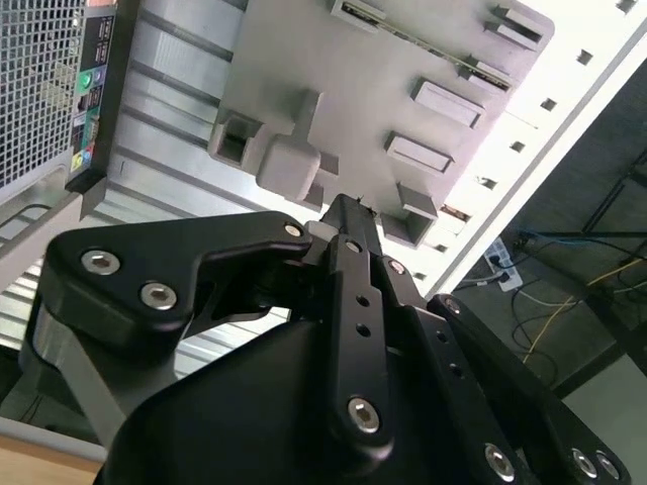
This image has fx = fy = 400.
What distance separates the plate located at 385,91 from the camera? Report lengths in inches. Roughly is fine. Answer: Somewhere near 13 in.
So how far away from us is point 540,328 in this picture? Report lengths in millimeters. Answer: Somewhere near 1543 mm.
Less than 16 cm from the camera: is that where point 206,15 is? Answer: No
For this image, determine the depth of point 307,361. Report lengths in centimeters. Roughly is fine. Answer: It's 8 cm away.
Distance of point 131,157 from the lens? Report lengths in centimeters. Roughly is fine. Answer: It's 37 cm away.
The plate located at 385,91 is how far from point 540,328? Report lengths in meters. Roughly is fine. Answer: About 1.53 m.
